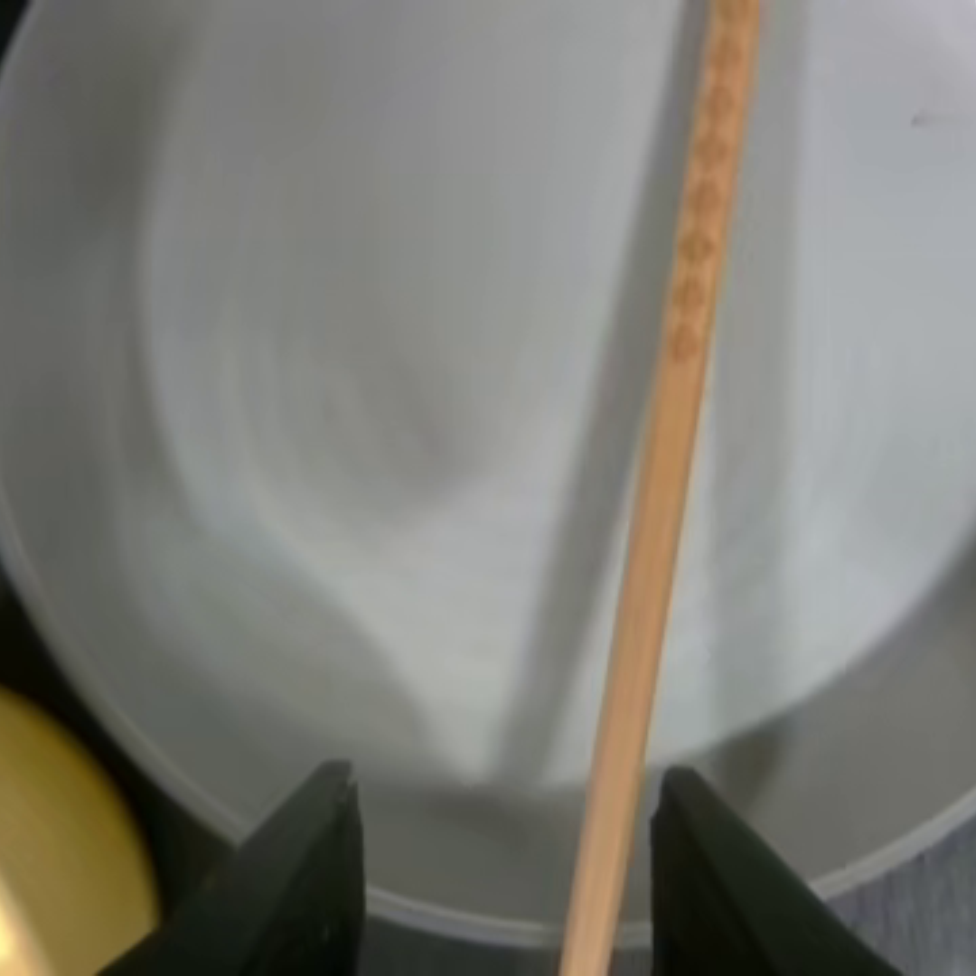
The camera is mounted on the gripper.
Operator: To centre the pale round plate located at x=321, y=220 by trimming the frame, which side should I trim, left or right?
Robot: right
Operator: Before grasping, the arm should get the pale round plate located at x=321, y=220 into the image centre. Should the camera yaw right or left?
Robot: left
